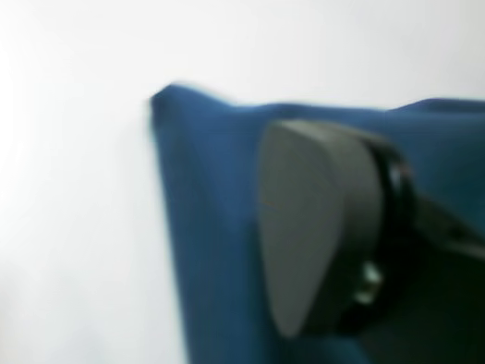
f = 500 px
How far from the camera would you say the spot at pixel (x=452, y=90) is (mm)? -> 254 millimetres
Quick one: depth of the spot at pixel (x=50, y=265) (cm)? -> 14 centimetres
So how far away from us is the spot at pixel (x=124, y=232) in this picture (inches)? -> 6 inches
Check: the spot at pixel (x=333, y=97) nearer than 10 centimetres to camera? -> no
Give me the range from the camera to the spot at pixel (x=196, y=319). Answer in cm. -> 15 centimetres
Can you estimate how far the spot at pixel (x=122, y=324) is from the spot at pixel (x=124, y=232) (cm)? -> 3 centimetres
